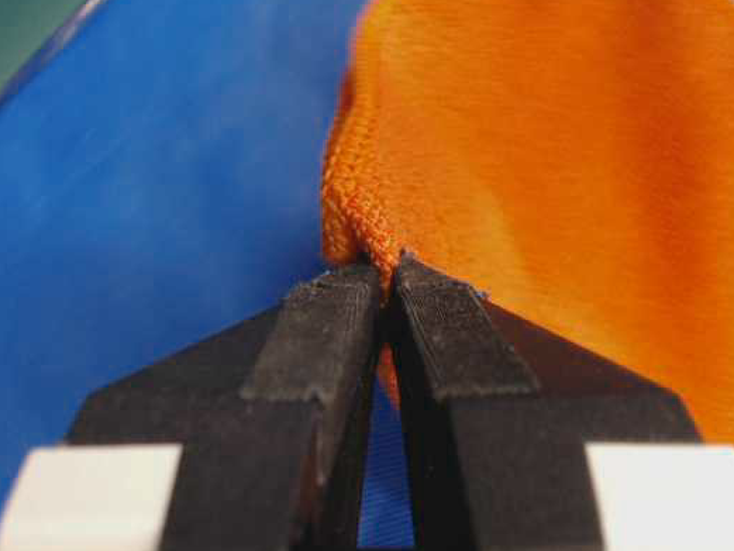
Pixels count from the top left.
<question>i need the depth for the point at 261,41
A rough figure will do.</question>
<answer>Depth: 28 centimetres.</answer>
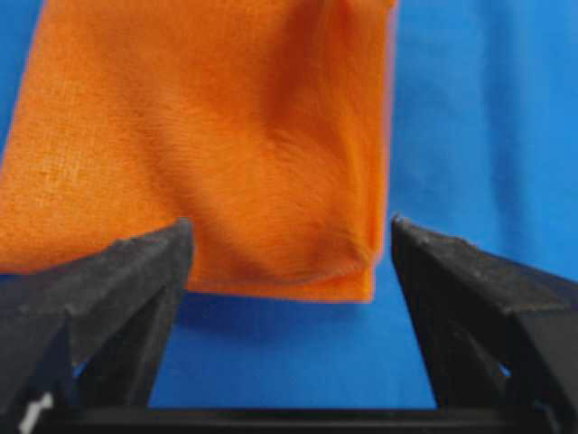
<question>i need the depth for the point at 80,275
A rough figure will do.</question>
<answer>Depth: 12 centimetres.</answer>
